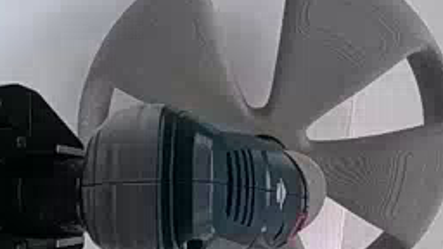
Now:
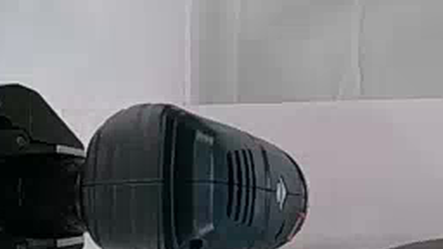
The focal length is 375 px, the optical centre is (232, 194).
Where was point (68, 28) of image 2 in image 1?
out of view
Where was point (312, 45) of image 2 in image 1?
out of view
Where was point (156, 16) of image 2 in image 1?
out of view
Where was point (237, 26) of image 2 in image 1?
out of view
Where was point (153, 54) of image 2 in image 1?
out of view
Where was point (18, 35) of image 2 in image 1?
out of view
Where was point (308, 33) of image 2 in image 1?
out of view
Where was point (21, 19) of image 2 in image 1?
out of view
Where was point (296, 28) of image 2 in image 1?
out of view
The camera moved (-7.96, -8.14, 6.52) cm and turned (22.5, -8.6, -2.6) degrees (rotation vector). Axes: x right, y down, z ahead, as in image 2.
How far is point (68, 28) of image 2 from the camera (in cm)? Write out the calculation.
In image 1: out of view, so can't triangulate
Depth by eye ≈ 33.3 cm
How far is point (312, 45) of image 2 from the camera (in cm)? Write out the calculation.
In image 1: out of view, so can't triangulate
Depth by eye ≈ 89.3 cm
